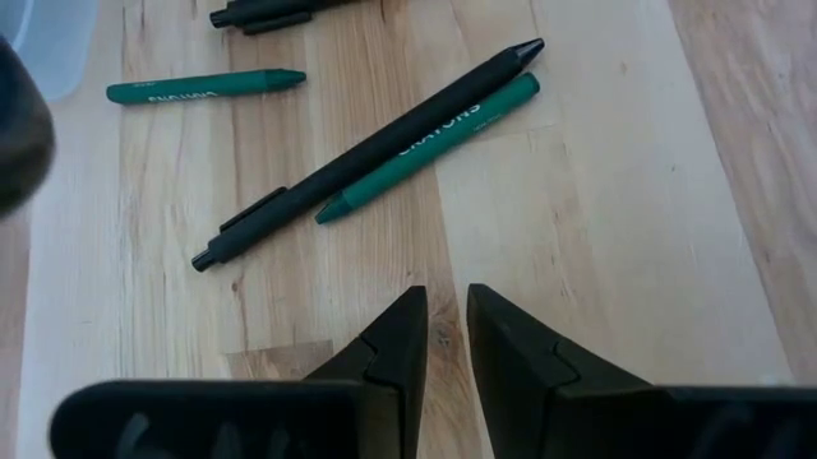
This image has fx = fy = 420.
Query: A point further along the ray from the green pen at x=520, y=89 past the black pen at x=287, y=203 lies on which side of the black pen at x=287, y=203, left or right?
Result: left
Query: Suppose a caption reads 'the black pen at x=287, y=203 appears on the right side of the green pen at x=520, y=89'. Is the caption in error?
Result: yes
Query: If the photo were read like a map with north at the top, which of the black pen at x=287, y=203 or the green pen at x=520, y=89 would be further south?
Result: the black pen
